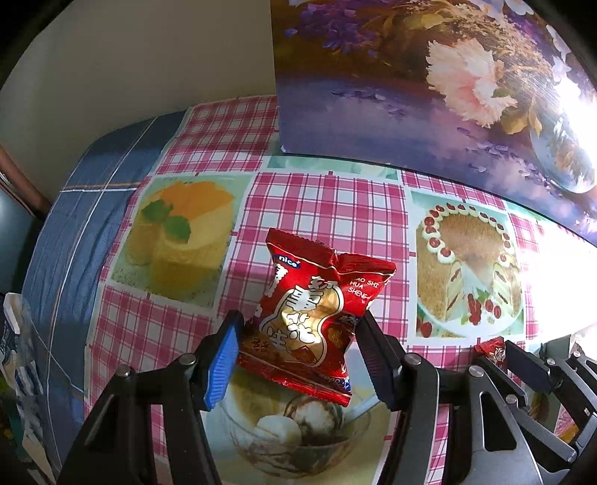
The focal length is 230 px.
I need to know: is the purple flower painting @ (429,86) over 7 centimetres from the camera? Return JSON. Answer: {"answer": true}
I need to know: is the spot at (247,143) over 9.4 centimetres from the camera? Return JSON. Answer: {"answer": true}
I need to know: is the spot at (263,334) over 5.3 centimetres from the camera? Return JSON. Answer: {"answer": true}
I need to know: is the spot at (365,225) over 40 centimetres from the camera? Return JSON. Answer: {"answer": false}
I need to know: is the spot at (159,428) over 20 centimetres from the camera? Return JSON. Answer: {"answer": false}
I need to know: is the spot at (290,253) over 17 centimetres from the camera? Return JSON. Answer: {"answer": false}
